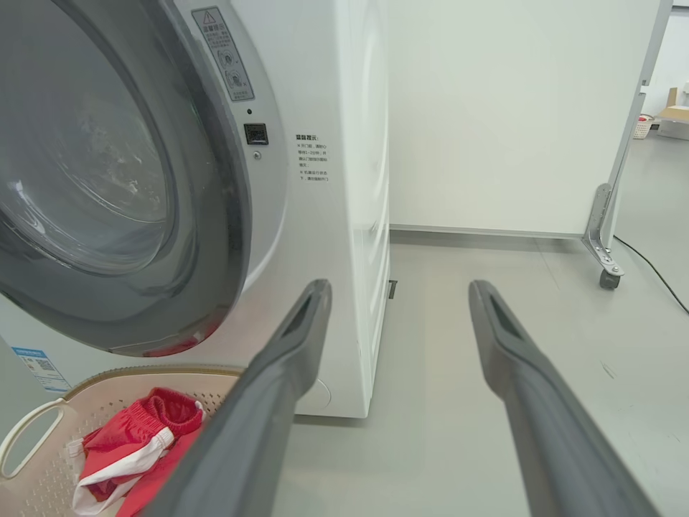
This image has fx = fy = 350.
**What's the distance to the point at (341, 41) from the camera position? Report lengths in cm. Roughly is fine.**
26 cm.

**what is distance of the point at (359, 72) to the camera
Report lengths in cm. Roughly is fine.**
33 cm.

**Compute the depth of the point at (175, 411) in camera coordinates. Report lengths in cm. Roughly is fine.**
46 cm.

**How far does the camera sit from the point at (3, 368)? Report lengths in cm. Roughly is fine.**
69 cm.

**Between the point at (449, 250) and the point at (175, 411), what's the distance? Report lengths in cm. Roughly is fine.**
73 cm.

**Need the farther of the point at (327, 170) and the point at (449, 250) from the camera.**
The point at (449, 250).

